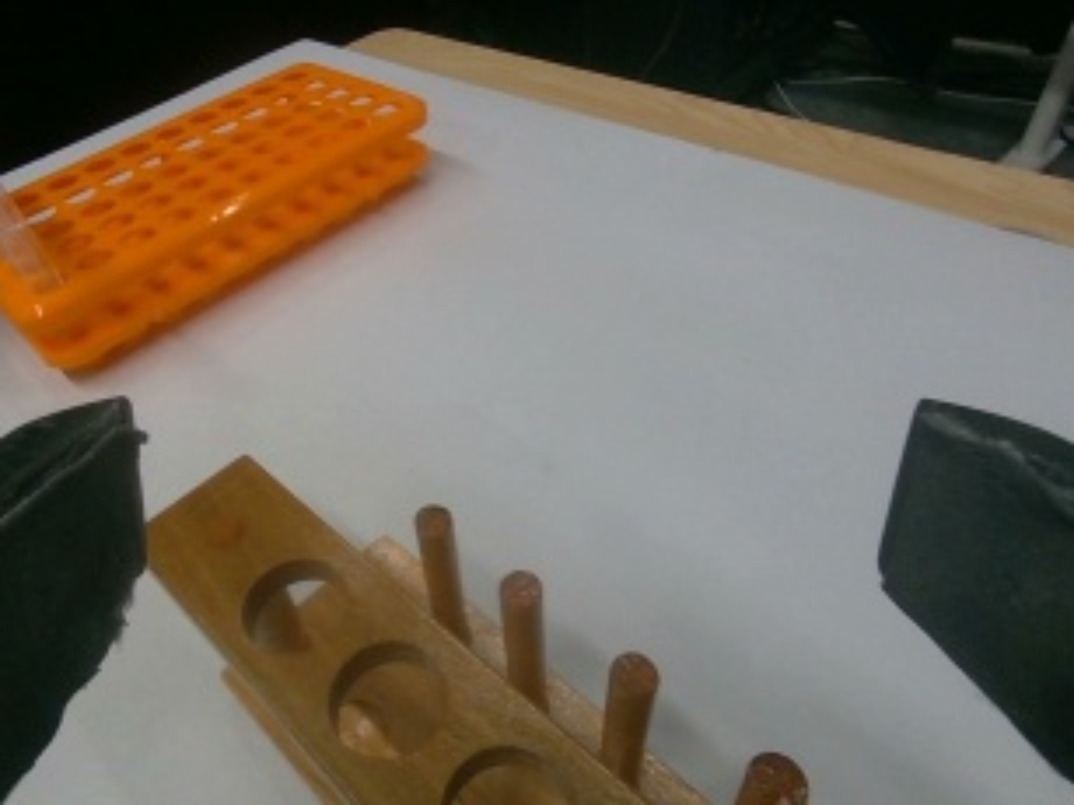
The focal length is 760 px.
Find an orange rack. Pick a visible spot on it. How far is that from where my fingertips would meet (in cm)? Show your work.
Where the fingertips would meet: pixel (492, 428), depth: about 11.2 cm
Orange rack: pixel (218, 190), depth: about 38.3 cm
Ahead = object depth - fingertip depth = 38.3 - 11.2 = 27.1 cm
Right of the fingertips: about -11.7 cm
Down from the fingertips: about -10.4 cm
Total distance = sqrt(ahead^2 + right^2 + down^2) = sqrt(27.1^2 + (-11.7)^2 + (-10.4)^2) = 31.3 cm
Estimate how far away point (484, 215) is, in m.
0.420
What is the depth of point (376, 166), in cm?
42.6
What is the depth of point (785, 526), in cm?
25.4
